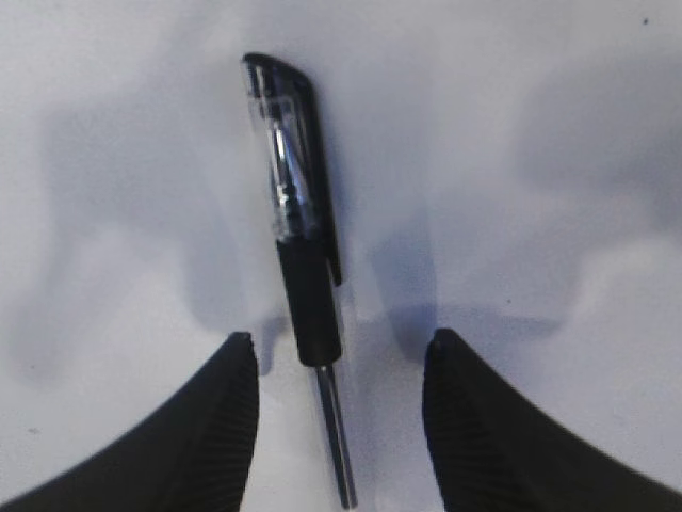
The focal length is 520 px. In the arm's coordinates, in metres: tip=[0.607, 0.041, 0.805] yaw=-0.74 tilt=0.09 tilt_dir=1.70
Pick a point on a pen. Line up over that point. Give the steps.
Pen: at (304, 268)
Spot straight below the gripper: (337, 346)
Gap right in the image ≈ -0.008 m
Gap up in the image ≈ 0.020 m
Image right, in the arm's axes = (cos(yaw), sin(yaw)) = (cos(-0.74), sin(-0.74)) = (0.738, -0.674)
Image up, in the arm's axes = (-sin(yaw), cos(yaw)) = (0.674, 0.738)
Move = gap right × image right + gap up × image up = -0.008 × (0.738, -0.674) + 0.020 × (0.674, 0.738) = (0.008, 0.020) m
New position = tip + move = (0.607, 0.041) + (0.008, 0.020) = (0.615, 0.061) m
Distance to move = √(0.008² + 0.020²) = 0.022 m
Lined up already (within 0.02 m)? 0.022 ≥ 0.02, so no
